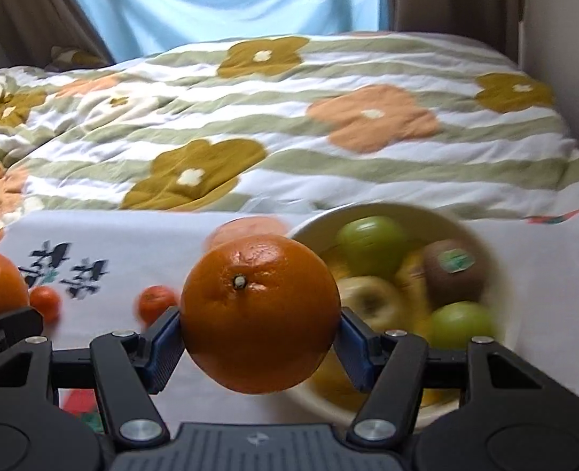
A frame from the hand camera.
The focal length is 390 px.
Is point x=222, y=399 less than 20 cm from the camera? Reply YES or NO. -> NO
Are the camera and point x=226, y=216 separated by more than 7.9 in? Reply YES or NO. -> YES
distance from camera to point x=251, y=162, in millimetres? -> 768 mm
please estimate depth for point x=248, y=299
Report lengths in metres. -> 0.113 m
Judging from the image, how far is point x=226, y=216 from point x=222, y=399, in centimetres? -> 20.1 cm
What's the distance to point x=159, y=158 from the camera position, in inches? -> 33.5 in
